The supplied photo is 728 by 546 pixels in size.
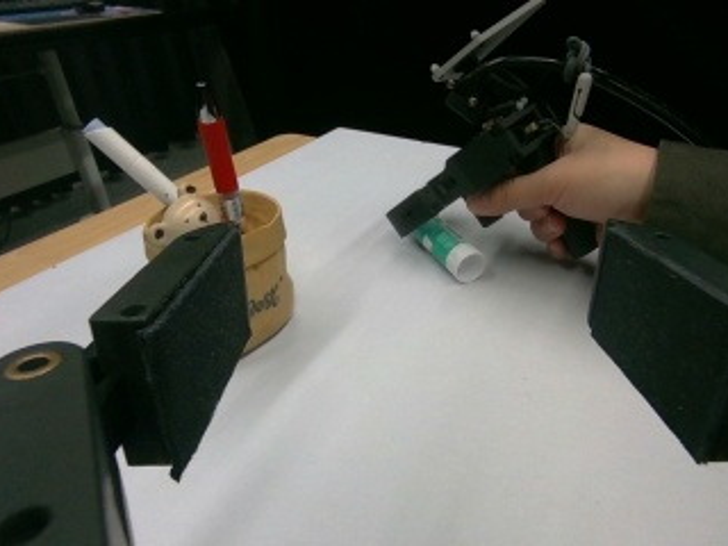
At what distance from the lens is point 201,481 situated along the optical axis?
0.230m

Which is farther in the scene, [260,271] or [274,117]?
[274,117]

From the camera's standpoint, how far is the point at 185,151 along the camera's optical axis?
2.501m

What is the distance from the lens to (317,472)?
231 mm

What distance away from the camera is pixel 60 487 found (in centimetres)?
5.2

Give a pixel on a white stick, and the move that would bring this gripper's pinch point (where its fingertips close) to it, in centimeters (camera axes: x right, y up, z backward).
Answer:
(128,160), offset (-13.8, 5.7, -16.7)

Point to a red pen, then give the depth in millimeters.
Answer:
(219,155), 233 millimeters

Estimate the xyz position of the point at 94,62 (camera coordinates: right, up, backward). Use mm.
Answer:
(-1118, 875, -2087)

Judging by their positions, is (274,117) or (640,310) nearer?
(640,310)

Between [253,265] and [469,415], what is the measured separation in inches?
5.53

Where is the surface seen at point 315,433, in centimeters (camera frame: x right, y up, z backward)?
(-2.4, -8.1, -24.9)

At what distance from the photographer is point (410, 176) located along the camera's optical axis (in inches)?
20.70

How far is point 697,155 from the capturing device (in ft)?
0.912

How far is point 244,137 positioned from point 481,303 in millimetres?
1405

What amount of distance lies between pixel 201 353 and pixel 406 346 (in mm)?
220

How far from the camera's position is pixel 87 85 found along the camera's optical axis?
2.086m

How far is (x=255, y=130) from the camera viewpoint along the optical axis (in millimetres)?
1552

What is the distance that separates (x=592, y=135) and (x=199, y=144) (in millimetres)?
2541

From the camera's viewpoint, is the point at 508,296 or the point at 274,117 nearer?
the point at 508,296
